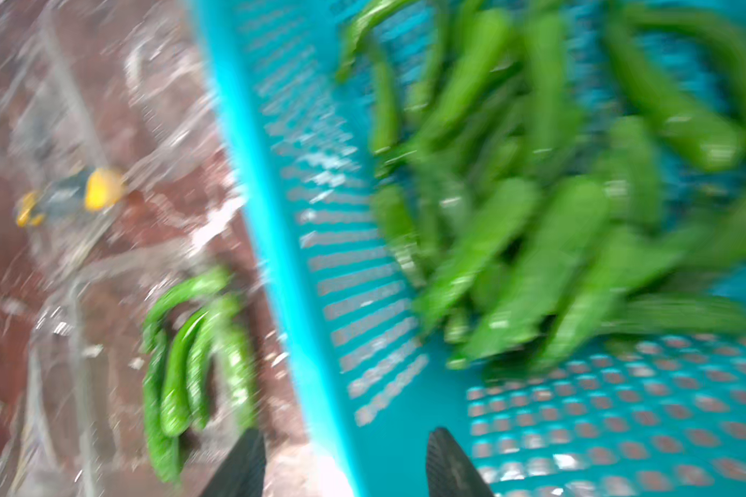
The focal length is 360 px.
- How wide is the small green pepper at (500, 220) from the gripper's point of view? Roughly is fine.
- I'd put it at 19 mm.
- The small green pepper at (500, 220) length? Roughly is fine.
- Maybe 85 mm.
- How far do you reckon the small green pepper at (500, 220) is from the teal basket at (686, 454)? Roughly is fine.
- About 100 mm apart.
